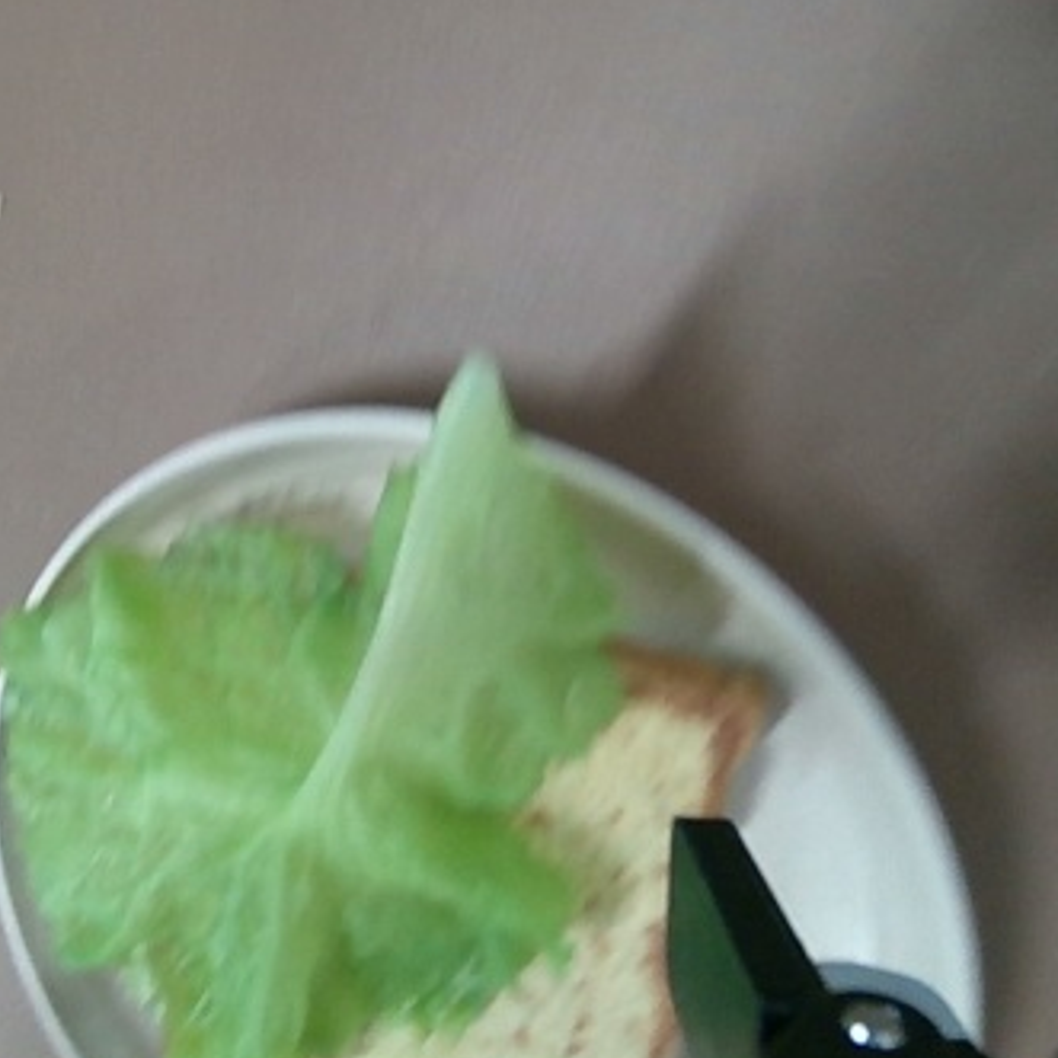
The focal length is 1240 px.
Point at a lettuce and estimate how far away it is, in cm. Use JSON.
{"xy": [282, 743], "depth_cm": 21.6}
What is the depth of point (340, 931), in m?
0.218
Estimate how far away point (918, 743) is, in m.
0.218
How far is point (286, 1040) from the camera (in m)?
0.226
